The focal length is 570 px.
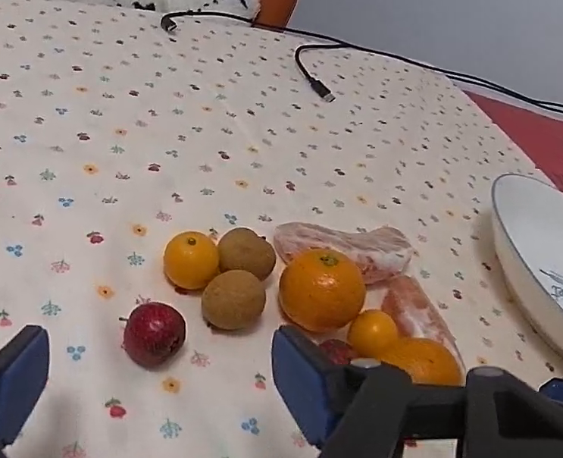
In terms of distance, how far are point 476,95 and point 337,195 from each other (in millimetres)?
461

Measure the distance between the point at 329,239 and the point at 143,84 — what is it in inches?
7.27

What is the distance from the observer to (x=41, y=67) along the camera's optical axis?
0.345m

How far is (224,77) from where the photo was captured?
0.440m

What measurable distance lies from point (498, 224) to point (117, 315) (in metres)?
0.245

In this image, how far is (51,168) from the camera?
0.890ft

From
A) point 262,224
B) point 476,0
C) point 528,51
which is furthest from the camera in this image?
point 476,0

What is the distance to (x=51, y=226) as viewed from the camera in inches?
9.53

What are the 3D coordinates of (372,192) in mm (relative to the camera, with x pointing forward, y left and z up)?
(385, -63, 25)

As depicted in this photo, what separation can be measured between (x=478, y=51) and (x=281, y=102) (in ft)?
3.057

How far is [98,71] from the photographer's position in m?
0.371

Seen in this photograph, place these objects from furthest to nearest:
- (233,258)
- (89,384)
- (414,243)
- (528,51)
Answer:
(528,51)
(414,243)
(233,258)
(89,384)

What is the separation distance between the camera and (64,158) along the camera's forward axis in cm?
28.3

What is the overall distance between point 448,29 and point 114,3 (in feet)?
2.754

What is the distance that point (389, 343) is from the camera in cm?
24.7

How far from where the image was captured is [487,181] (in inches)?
19.66

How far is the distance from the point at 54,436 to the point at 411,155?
1.223ft

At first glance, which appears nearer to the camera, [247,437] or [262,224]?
[247,437]

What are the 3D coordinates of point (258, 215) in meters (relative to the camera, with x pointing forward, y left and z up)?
(0.313, 0.013, 0.007)

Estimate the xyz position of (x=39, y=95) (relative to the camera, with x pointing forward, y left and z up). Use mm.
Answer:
(319, 148, 83)

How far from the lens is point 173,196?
29.6cm

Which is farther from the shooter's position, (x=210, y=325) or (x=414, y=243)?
(x=414, y=243)

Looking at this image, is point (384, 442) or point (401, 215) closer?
point (384, 442)
